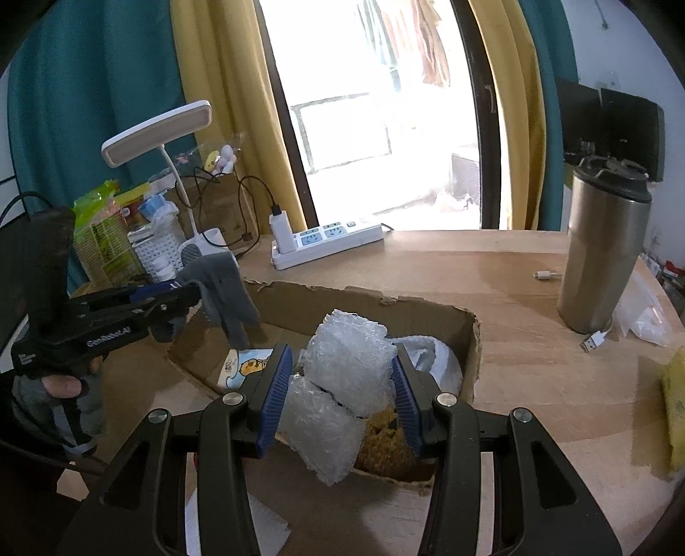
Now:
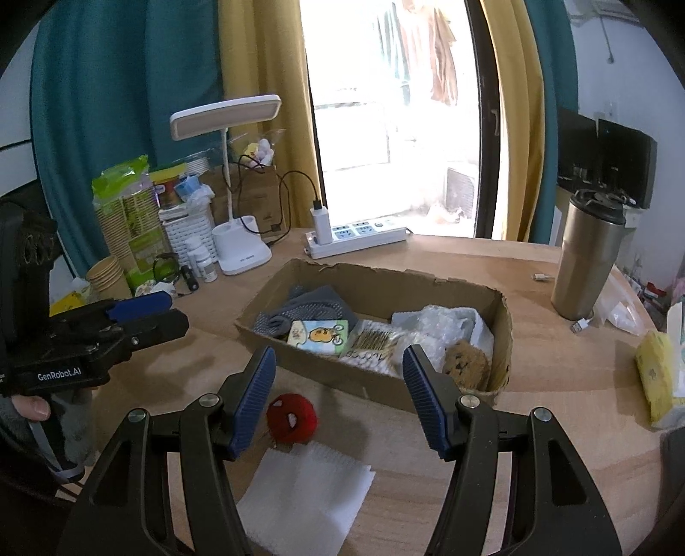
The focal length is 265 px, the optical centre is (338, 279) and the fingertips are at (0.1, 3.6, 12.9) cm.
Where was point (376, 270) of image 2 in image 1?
[313, 289]
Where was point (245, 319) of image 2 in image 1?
[179, 350]
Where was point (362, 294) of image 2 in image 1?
[304, 316]
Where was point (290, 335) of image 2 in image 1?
[223, 366]
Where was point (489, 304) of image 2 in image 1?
[459, 329]
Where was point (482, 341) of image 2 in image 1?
[446, 379]
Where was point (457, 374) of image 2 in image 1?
[387, 436]
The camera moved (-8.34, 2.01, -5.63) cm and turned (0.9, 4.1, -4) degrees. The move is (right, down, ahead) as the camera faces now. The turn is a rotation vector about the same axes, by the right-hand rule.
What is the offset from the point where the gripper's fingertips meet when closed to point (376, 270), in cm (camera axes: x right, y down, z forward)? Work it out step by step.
In image 1: (313, 289)
Lens distortion: small
Corrected for the turn = (313, 289) rotated by (-0.9, -4.1, 4) degrees = (293, 291)
Shift in x = 293 − 376 = -83 px
Pixels from centre = 293 − 338 = -45 px
Depth = (focal length × move right − pixels from centre × move ahead) ÷ shift = (265 × (-8.34) − (-45) × (-5.63)) ÷ (-83) = (-2210.1 − 253.35) ÷ (-83) = -2463.45 ÷ (-83) = 29.7 cm
Right of the camera = (x − centre x) × depth ÷ focal length = (376 − 338) × 29.7 ÷ 265 = 4.3 cm
Down from the camera = (y − centre y) × depth ÷ focal length = (270 − 279) × 29.7 ÷ 265 = -1.0 cm
Offset = (right, down, depth) − fingertips = (4.3, -1.0, 29.7) − (0.1, 3.6, 12.9) = (4.2, -4.6, 16.8) cm
Between the fingers? no
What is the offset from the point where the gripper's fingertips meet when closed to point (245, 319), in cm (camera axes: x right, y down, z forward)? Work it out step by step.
In image 1: (179, 350)
Lens distortion: too large to triangulate
Estimated depth ≈ 27.0 cm
Right of the camera ≈ -10.0 cm
Down from the camera ≈ 4.3 cm
Offset = (right, down, depth) − fingertips = (-10.0, 4.3, 27.0) − (0.1, 3.6, 12.9) = (-10.1, 0.7, 14.1) cm
Between the fingers? no
